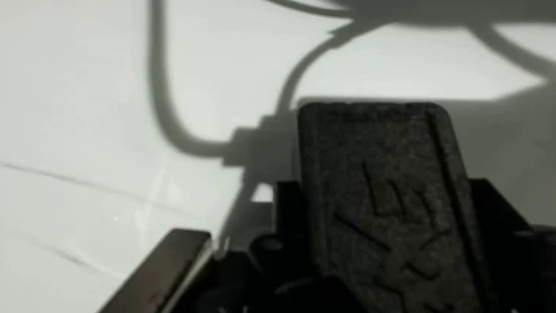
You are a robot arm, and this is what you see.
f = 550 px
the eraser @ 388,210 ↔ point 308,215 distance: 2.2 centimetres
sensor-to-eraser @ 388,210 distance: 14.8 centimetres
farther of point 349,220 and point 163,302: point 349,220
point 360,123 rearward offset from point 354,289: 3.5 centimetres
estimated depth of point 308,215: 14.7 centimetres
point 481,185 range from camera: 15.5 centimetres
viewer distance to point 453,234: 14.4 centimetres
